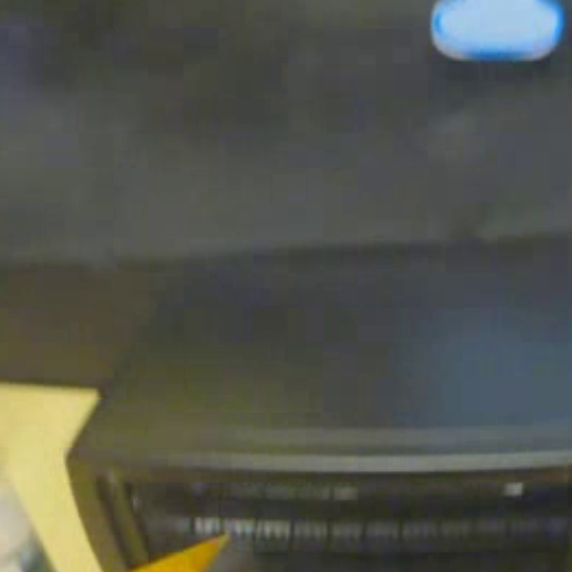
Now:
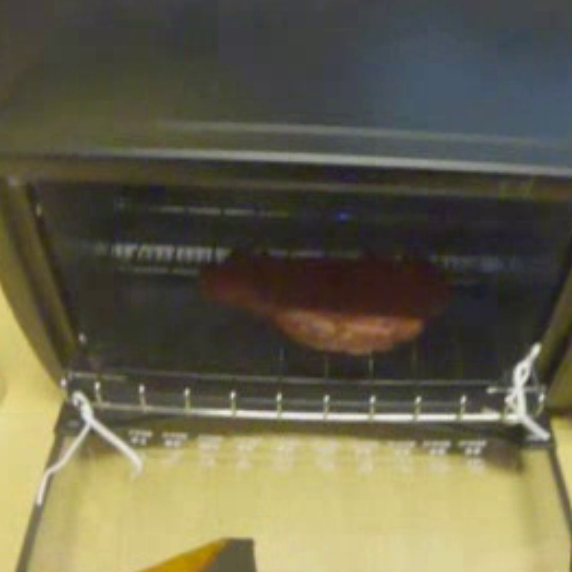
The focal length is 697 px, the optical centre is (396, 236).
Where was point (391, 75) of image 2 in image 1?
[454, 367]
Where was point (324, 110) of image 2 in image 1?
[396, 410]
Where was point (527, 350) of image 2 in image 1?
out of view
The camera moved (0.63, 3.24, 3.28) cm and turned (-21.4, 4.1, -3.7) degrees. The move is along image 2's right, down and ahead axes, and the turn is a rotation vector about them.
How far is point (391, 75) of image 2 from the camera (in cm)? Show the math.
In image 1: (454, 367)
Lens distortion: too large to triangulate
Estimated depth ≈ 34.0 cm
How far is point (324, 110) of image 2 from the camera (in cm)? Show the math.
In image 1: (396, 410)
Lens distortion: too large to triangulate
Estimated depth ≈ 30.3 cm
